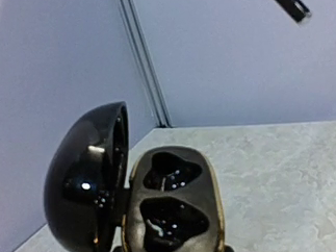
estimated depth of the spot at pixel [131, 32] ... 93.7 cm
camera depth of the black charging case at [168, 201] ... 9.0 cm
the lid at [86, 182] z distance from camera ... 8.6 cm
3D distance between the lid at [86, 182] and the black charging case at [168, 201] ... 2.1 cm
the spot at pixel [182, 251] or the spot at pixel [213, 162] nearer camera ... the spot at pixel [182, 251]
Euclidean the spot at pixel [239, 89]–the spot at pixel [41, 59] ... 47.9 cm
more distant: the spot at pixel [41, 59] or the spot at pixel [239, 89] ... the spot at pixel [239, 89]
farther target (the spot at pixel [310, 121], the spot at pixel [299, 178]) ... the spot at pixel [310, 121]
